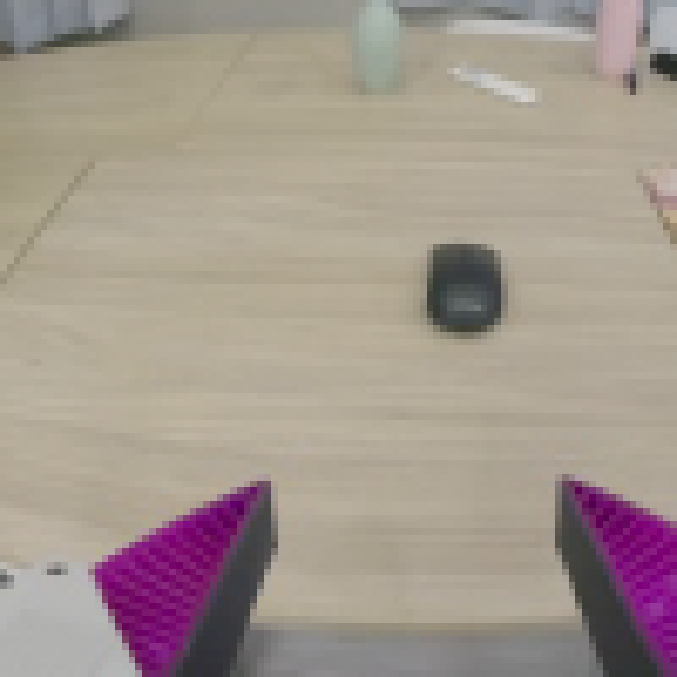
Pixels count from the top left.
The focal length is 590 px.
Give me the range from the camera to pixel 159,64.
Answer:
roughly 911 mm
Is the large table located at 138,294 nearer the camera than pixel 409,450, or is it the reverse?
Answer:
pixel 409,450
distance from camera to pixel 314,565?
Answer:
roughly 325 mm
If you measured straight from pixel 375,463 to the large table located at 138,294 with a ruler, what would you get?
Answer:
roughly 259 mm
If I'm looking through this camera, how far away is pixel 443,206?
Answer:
roughly 566 mm
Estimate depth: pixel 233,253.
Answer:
roughly 531 mm
